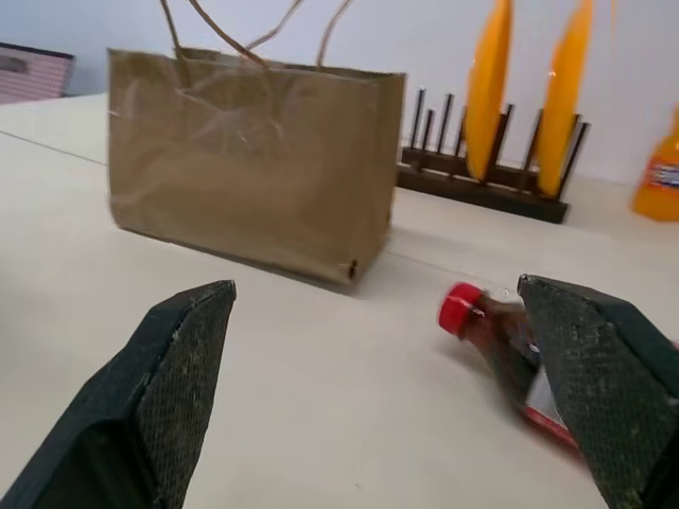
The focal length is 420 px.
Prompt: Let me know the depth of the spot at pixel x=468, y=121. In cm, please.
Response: It's roughly 42.2cm from the lens.

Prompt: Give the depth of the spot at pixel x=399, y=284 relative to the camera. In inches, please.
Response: It's about 11.2in away.

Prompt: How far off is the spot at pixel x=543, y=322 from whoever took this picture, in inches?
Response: It's about 3.6in away.

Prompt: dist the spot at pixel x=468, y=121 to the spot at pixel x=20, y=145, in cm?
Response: I get 48.7cm.

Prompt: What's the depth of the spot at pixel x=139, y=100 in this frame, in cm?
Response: Close to 28.2cm.

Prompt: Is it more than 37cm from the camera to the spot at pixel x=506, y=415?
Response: no

